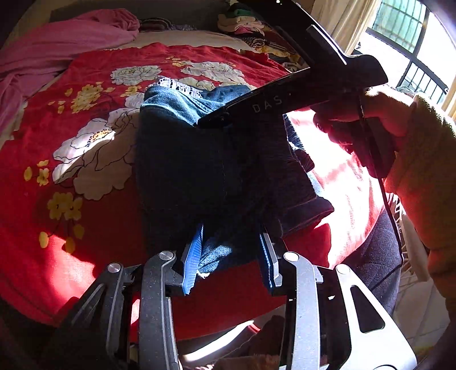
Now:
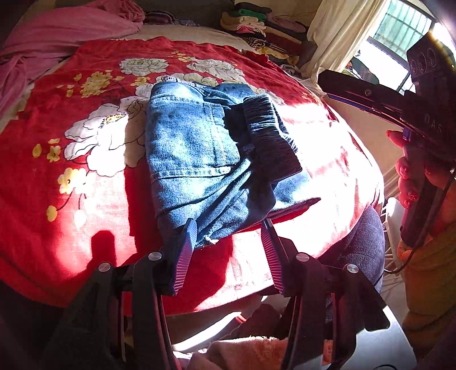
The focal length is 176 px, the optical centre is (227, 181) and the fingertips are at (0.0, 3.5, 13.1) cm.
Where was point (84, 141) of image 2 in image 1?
[71, 162]
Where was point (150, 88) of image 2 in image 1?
[140, 98]
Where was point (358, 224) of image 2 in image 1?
[373, 231]
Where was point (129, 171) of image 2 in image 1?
[117, 193]
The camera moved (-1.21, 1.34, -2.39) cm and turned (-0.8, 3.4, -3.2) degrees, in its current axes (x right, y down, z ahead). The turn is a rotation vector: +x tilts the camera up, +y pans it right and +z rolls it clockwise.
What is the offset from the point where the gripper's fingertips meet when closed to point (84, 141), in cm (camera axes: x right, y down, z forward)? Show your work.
Same point in image 1: (71, 162)
Lens distortion: too large to triangulate
Depth ~ 14.6 cm
Right of the camera ~ -16.1 cm
Down from the camera ~ -4.6 cm
Offset = (right, down, depth) - fingertips = (-16.1, -4.6, 14.6) - (0.0, 3.5, 13.1) = (-16.1, -8.1, 1.5) cm
Between the fingers? no
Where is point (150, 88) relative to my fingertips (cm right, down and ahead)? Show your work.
Same point in image 1: (140, 98)
Lens distortion: noticeable, but triangulation still works here
Without the rotation = (140, 98) rotated by (0.8, -3.4, 3.2) degrees = (131, 87)
Shift in x = 131 - 150 = -19 px
Pixels from centre = 131 - 227 = -96 px
Depth = (focal length * move right - pixels from centre * move ahead) / shift = (176 * (-1.21) - (-96) * (-2.39)) / (-19) = (-212.96 - 229.44) / (-19) = -442.4 / (-19) = 23.3 cm
Right of the camera ~ -12.3 cm
Down from the camera ~ -14.9 cm
Offset = (right, down, depth) - fingertips = (-12.3, -14.9, 23.3) - (0.0, 3.5, 13.1) = (-12.3, -18.4, 10.2) cm
Between the fingers? no
